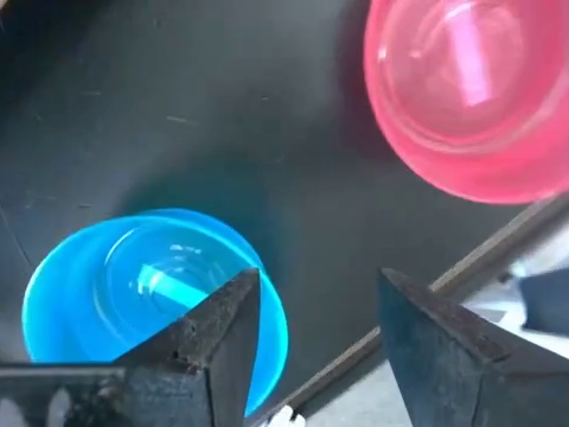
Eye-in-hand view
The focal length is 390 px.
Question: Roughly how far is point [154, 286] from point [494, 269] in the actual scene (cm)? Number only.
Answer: 19.5

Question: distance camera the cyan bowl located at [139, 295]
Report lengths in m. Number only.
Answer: 0.221

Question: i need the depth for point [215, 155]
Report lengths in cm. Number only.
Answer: 19.6

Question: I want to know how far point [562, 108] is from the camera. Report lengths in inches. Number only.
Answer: 6.9

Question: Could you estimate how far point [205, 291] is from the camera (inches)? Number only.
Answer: 8.7

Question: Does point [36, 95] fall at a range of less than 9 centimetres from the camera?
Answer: no

